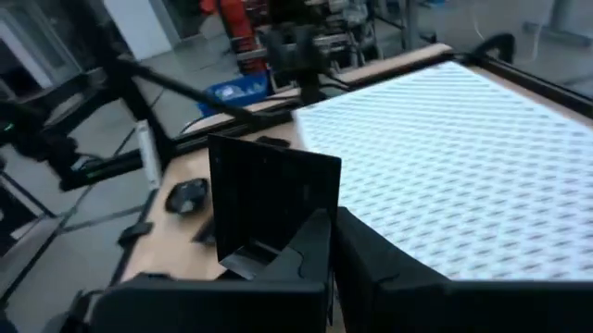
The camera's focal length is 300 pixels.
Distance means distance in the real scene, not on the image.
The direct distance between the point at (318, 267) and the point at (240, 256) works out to 0.073m.
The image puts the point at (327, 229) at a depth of 0.085m.
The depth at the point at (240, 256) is 0.128m.
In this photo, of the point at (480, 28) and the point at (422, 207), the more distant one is the point at (480, 28).
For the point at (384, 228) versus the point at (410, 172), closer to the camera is the point at (384, 228).
